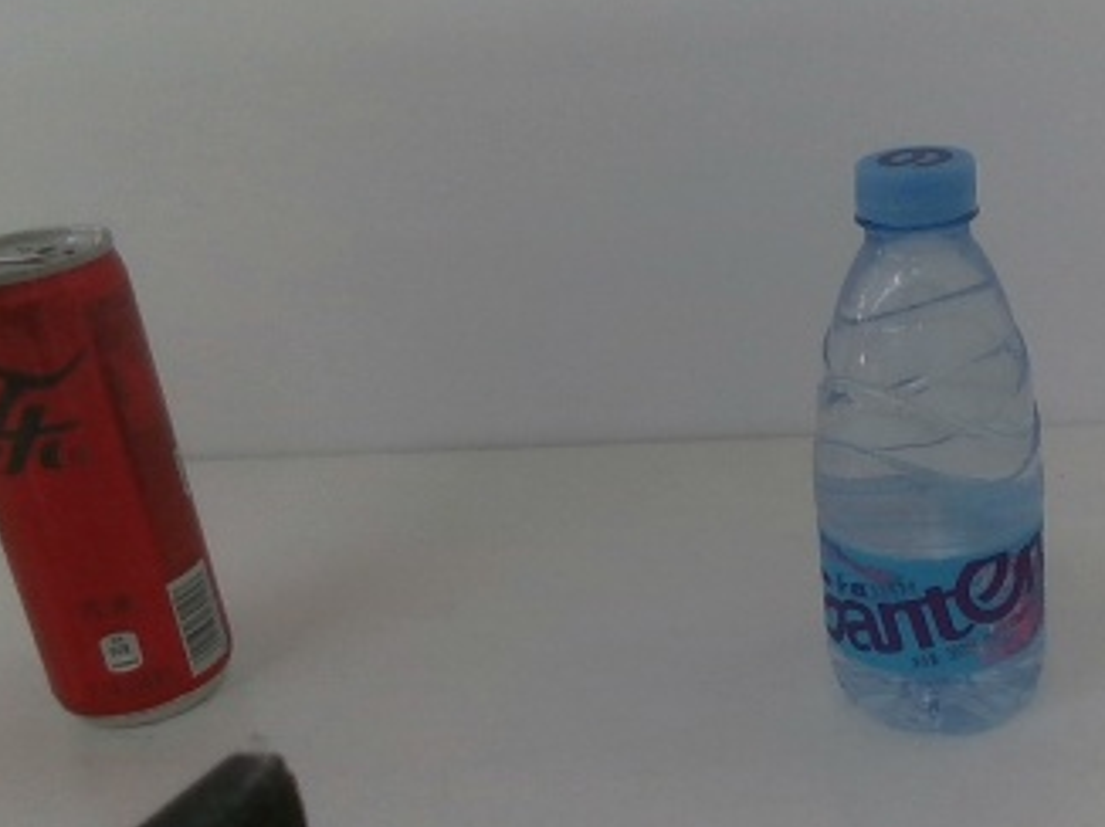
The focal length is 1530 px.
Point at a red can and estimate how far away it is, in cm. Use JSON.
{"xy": [35, 327], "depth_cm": 42.4}
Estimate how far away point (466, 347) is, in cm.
65.9
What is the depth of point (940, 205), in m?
0.382
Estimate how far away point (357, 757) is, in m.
0.460
